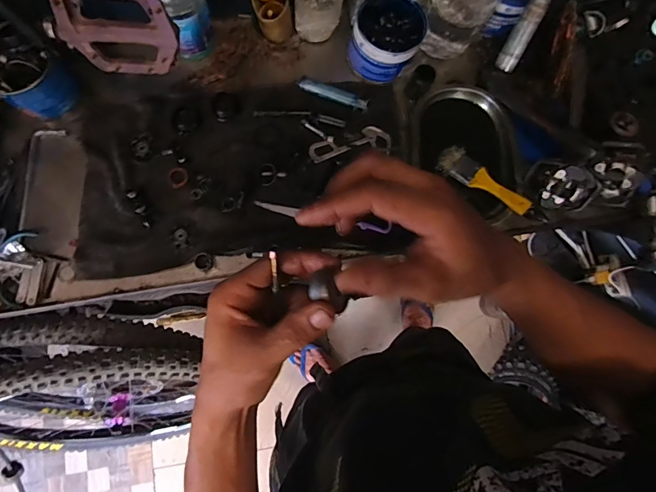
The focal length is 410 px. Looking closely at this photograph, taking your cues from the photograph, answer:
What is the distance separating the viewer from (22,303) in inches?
21.04

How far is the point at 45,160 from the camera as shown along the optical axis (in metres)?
0.58

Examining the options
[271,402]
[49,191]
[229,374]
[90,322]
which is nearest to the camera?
[229,374]

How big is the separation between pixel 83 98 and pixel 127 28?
1.093ft

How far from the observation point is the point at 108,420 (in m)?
1.03

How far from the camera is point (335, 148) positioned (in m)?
0.62

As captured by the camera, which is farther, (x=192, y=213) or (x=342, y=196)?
(x=192, y=213)

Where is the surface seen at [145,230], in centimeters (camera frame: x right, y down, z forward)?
(-26.5, -2.4, 57.7)

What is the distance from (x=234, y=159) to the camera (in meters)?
0.60

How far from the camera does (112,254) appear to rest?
56.2 cm

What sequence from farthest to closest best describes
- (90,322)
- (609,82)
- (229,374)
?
(90,322), (609,82), (229,374)

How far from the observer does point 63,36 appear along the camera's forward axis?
0.34m

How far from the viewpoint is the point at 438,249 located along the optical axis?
26.1 cm

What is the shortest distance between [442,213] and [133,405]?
1.07 meters

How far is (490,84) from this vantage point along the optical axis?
63.3 cm

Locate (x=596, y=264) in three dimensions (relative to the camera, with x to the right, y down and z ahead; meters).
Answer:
(0.761, 0.047, 1.226)

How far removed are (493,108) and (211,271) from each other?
495 mm

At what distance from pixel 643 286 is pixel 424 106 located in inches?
34.35

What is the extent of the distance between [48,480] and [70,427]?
25.5 centimetres

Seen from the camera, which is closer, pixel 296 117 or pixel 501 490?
pixel 501 490

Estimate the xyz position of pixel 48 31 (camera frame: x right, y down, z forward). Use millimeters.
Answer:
(-241, -185, 326)

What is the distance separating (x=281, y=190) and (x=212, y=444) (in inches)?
14.10

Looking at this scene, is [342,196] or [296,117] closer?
[342,196]
